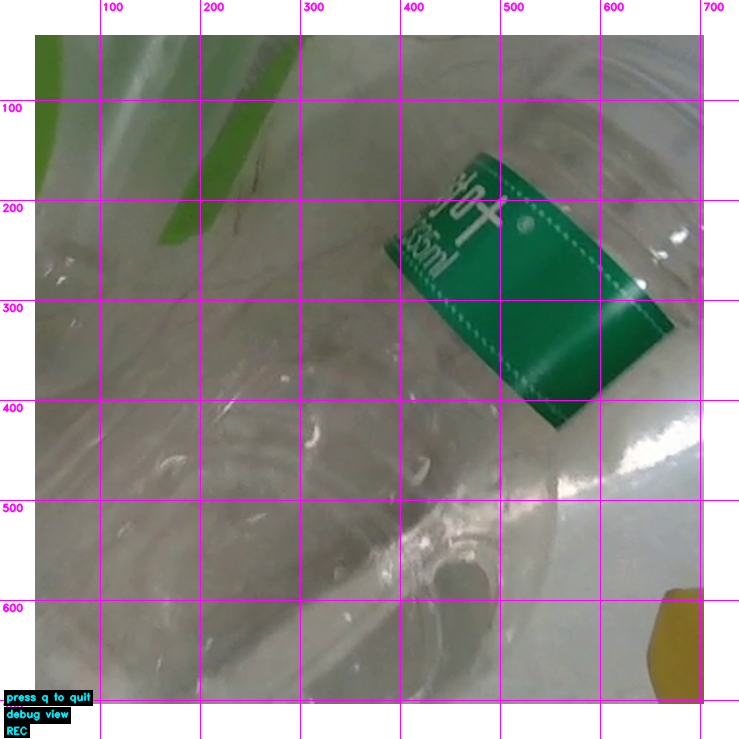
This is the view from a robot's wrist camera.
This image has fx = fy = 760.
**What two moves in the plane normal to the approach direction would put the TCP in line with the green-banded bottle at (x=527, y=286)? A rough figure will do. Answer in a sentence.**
30 millimetres to the right and 40 millimetres up should do it.

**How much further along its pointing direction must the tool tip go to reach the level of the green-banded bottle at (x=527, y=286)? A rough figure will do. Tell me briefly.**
Something like 15 millimetres.

